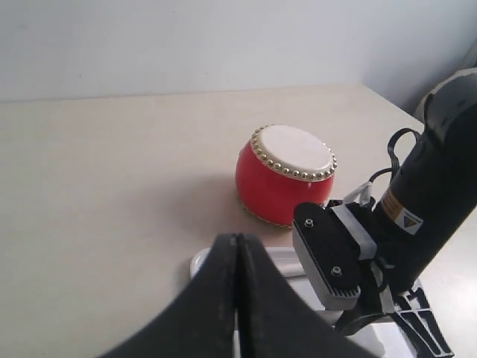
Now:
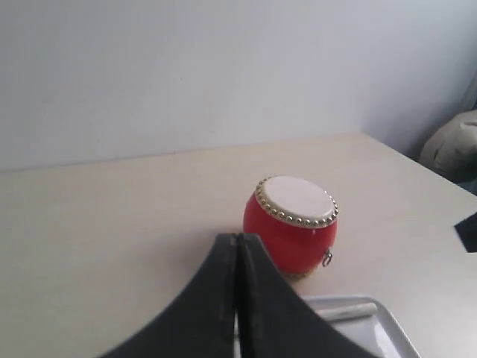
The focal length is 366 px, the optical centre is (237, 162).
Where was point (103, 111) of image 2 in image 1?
[87, 42]
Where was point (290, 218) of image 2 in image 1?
[286, 170]
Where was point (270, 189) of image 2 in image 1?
[267, 138]
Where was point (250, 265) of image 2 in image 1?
on the gripper
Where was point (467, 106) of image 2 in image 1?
[469, 62]
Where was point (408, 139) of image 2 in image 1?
[407, 93]
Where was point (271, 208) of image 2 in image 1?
[267, 159]
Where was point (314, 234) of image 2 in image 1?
[309, 187]
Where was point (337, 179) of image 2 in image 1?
[333, 131]
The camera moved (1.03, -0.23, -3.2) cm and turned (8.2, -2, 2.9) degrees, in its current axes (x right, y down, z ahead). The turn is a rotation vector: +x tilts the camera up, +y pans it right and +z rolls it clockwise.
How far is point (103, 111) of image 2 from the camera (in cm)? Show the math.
Match in image 1: (87, 42)
Lens distortion: small
Without the rotation = (87, 42) rotated by (-8.2, 2, -2.9) degrees = (102, 106)
Shift in y = 106 − 111 = -5 px, too small to triangulate
Depth by eye ≈ 65.2 cm
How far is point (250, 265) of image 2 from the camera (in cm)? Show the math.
Match in image 1: it moves with the camera, so can't triangulate
Depth by eye ≈ 9.3 cm
